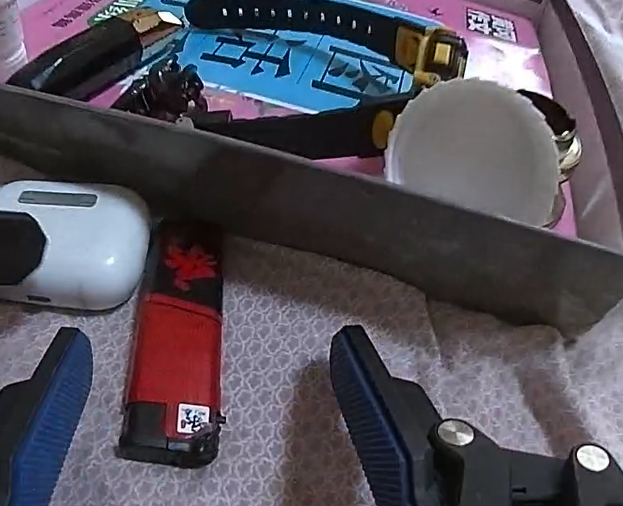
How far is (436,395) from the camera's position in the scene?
0.437 ft

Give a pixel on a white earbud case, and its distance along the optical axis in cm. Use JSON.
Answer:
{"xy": [73, 248], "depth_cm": 13.2}

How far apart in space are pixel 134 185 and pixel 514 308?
0.413ft

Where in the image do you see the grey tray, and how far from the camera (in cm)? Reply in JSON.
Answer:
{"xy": [299, 202], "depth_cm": 13.5}

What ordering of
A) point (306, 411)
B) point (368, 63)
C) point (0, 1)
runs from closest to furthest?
point (306, 411)
point (0, 1)
point (368, 63)

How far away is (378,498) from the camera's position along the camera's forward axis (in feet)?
0.280

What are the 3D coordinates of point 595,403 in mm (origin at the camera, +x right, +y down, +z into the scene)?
(89, 47, 129)

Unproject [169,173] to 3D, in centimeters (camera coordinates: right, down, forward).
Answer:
(-4.2, -2.3, 14.1)

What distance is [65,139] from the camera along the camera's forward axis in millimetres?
144

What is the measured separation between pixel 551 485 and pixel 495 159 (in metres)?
0.087

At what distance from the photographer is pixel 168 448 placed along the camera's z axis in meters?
0.107

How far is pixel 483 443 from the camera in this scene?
8.0cm

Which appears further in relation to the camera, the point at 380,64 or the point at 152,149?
the point at 380,64

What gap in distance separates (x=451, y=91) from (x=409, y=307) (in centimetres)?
6.3

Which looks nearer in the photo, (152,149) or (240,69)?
(152,149)

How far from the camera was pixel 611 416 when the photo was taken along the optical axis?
0.410ft

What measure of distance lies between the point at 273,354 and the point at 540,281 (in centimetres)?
7.8

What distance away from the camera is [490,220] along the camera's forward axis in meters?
0.120

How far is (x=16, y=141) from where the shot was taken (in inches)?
6.01
